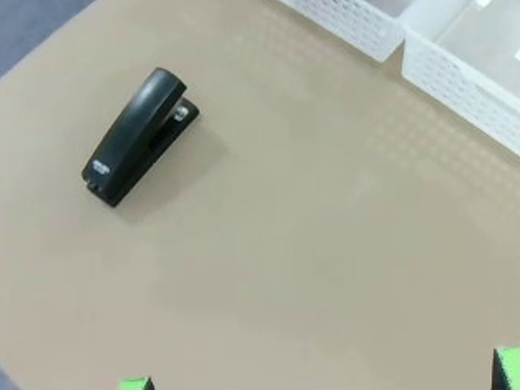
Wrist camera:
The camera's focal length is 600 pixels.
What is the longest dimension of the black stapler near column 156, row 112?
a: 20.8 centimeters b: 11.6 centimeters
b
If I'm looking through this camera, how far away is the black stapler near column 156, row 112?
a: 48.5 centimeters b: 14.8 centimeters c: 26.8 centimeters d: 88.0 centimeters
a
